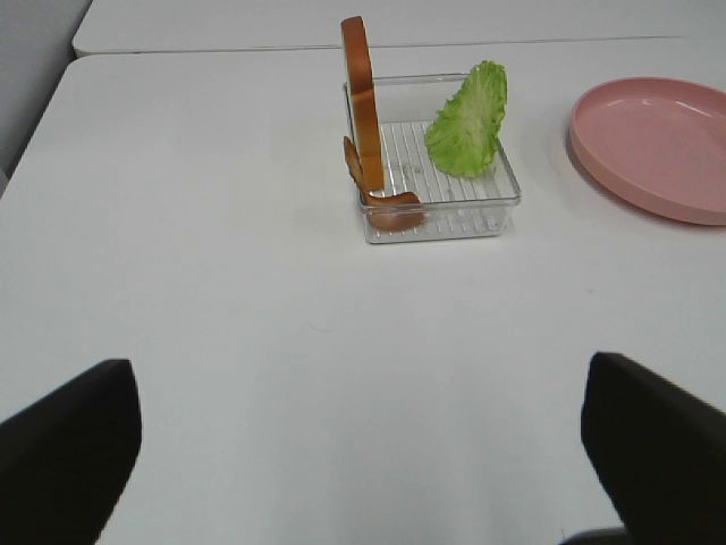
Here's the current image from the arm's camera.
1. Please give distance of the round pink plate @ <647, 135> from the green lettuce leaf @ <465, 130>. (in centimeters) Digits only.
19.8
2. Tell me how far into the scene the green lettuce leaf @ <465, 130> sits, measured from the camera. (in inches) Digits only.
20.9
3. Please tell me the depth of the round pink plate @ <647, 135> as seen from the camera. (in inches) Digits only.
22.7
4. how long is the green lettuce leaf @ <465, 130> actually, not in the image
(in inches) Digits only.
4.0
